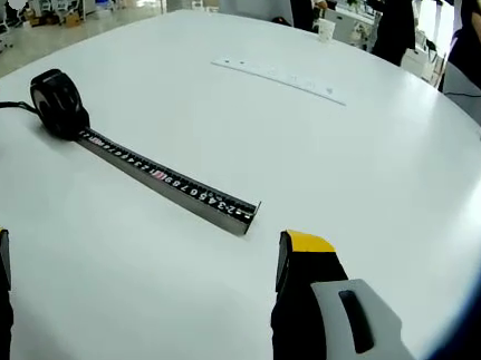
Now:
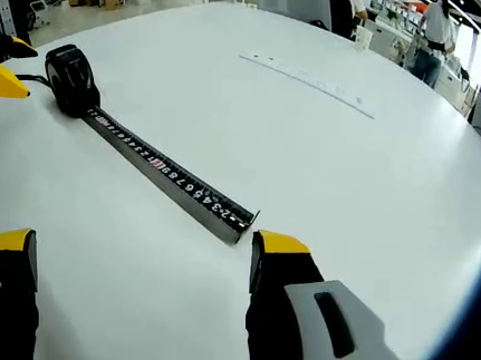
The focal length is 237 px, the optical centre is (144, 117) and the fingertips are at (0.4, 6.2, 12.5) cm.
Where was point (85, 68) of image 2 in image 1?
[73, 92]
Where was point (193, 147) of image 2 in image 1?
[187, 155]
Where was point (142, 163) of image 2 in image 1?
[143, 176]
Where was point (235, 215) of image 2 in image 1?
[240, 209]
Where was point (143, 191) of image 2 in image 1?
[149, 201]
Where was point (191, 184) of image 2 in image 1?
[194, 189]
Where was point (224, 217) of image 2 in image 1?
[231, 213]
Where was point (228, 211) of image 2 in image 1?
[233, 207]
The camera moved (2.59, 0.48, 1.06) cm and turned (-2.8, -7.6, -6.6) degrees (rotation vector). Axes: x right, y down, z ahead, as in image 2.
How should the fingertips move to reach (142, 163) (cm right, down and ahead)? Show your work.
Match in image 1: (143, 176)
Lens distortion: small
Without the rotation = (143, 176) rotated by (2.8, 7.6, 6.6) degrees = (168, 165)
Shift in x = 168 - 142 = 26 px
Pixels from centre = 168 - 144 = 24 px
Depth = (focal length × move right - pixels from centre × move ahead) / shift = (237 × 2.59 - 24 × 1.06) / 26 = (613.83 - 25.44) / 26 = 588.39 / 26 = 22.6 cm
Right of the camera = (x - centre x) × depth / focal length = (142 - 144) × 22.6 / 237 = -0.2 cm
Down from the camera = (y - centre y) × depth / focal length = (163 - 117) × 22.6 / 237 = 4.4 cm
From the fingertips = (right, down, depth) - fingertips = (-0.2, 4.4, 22.6) - (0.4, 6.2, 12.5) = (-0.6, -1.8, 10.1) cm
Between the fingers? no
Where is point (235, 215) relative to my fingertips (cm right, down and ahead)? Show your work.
Match in image 1: (240, 209)
Lens distortion: large, but it mostly cancels out here
Without the rotation = (240, 209) rotated by (2.8, 7.6, 6.6) degrees = (265, 214)
Shift in x = 265 - 235 = 30 px
Pixels from centre = 265 - 144 = 121 px
Depth = (focal length × move right - pixels from centre × move ahead) / shift = (237 × 2.59 - 121 × 1.06) / 30 = (613.83 - 128.26) / 30 = 485.57 / 30 = 16.2 cm
Right of the camera ≈ 7.0 cm
Down from the camera ≈ 7.6 cm
From the fingertips = (right, down, depth) - fingertips = (7.0, 7.6, 16.2) - (0.4, 6.2, 12.5) = (6.6, 1.4, 3.7) cm
Between the fingers? no
